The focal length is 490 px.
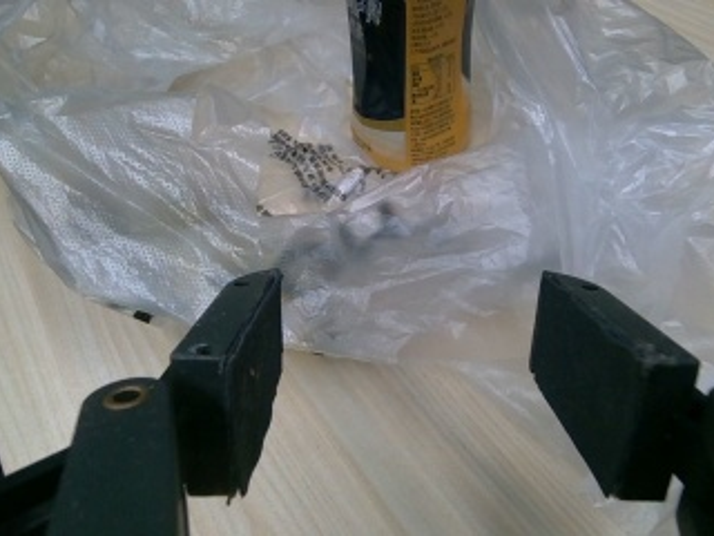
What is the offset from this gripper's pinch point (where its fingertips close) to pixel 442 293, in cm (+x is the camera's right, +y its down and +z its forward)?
(1.9, 0.2, 5.1)

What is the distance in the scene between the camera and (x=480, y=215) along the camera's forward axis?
17.4cm

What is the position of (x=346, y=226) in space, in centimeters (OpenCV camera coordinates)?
(-0.4, -1.5, 18.2)

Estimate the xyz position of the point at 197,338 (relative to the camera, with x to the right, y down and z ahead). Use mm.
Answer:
(-25, 11, 76)

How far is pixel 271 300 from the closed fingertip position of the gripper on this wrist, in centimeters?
3.2

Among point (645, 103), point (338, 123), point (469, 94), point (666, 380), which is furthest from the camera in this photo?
point (338, 123)

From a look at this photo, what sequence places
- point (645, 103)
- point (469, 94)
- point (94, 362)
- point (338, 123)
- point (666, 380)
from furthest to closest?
point (338, 123)
point (469, 94)
point (94, 362)
point (645, 103)
point (666, 380)

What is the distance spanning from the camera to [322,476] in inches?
6.77

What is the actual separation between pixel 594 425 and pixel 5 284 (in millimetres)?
260

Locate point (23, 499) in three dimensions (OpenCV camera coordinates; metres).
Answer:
(-0.044, 0.030, 0.063)

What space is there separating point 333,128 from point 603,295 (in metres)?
0.20

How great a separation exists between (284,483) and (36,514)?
0.387 feet

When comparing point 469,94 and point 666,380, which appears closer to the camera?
point 666,380

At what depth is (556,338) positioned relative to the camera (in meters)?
0.09

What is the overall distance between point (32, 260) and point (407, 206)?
0.620ft

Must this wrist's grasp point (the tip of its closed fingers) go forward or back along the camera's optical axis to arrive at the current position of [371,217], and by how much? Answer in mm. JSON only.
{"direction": "forward", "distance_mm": 71}

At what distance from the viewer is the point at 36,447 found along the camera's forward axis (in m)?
0.19

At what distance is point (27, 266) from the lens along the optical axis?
0.779ft

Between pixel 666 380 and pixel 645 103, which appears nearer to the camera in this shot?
pixel 666 380

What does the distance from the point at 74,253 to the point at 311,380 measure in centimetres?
11.3

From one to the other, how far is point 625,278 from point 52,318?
0.777 feet

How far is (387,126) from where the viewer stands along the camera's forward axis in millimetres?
223

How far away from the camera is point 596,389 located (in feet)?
0.25

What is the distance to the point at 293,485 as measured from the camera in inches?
6.75

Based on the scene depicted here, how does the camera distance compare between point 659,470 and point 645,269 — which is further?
point 645,269

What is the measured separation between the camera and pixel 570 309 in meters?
0.09

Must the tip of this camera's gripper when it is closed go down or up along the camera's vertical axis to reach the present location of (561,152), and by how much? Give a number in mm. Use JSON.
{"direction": "up", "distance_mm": 50}
